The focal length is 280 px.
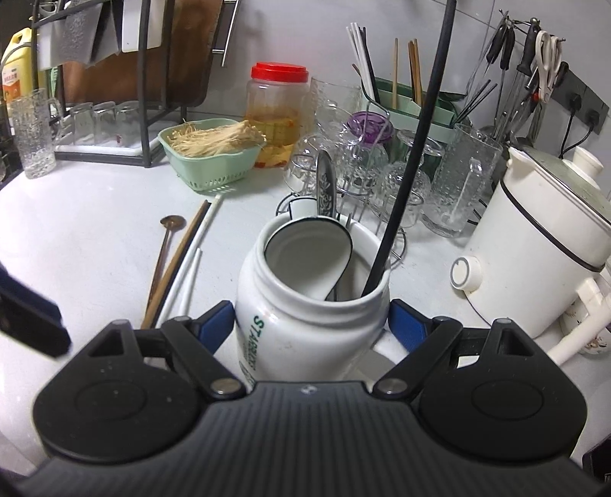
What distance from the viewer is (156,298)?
0.226 meters

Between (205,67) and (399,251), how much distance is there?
16.50 inches

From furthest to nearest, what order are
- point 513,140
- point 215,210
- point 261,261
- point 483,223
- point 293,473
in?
point 513,140 > point 215,210 > point 483,223 > point 261,261 > point 293,473

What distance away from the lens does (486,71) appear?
1.156 feet

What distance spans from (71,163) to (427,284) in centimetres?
62.9

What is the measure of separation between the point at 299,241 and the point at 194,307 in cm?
15.8

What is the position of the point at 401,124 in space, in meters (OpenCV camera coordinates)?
(0.134, -0.162, 0.374)

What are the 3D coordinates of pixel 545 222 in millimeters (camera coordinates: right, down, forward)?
(218, -12, 193)

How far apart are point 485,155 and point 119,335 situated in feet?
1.293

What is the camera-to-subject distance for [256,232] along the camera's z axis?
330 mm

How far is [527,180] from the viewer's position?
209 mm

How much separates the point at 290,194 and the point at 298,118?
13.8 centimetres

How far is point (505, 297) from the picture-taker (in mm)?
245

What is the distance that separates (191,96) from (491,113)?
0.549 metres

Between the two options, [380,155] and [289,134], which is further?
[289,134]

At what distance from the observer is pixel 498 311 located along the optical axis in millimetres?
256

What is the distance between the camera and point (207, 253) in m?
0.290

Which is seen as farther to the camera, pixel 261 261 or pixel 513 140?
pixel 513 140

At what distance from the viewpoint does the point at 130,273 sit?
0.247m

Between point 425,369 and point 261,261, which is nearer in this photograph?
point 425,369

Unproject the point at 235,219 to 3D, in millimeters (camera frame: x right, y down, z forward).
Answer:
(-91, -20, 341)

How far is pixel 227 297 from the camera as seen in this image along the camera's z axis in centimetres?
25.3

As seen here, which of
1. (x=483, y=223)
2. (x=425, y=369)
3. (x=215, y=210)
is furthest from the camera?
(x=215, y=210)
